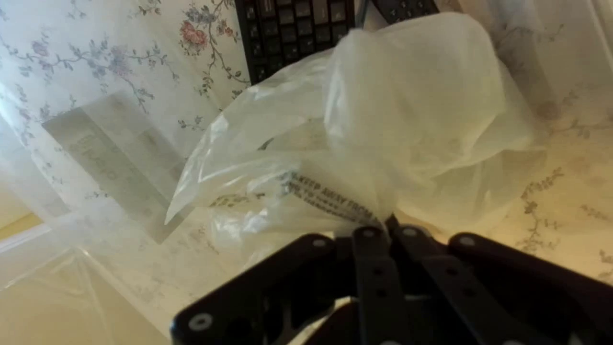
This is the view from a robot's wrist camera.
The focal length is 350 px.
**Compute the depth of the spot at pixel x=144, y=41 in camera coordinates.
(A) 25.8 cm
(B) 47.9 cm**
(B) 47.9 cm

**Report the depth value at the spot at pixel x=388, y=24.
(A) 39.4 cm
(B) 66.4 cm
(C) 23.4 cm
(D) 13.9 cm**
(A) 39.4 cm

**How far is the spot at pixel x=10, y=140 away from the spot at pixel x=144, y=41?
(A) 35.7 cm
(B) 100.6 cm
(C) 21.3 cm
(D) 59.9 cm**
(A) 35.7 cm

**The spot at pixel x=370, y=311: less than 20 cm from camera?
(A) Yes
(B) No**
(A) Yes

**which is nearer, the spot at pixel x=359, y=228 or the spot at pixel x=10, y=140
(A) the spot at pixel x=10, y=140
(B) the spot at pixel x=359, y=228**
(B) the spot at pixel x=359, y=228

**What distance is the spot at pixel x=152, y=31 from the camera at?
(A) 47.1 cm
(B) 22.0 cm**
(A) 47.1 cm

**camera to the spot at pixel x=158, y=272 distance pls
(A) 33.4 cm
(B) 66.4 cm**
(B) 66.4 cm

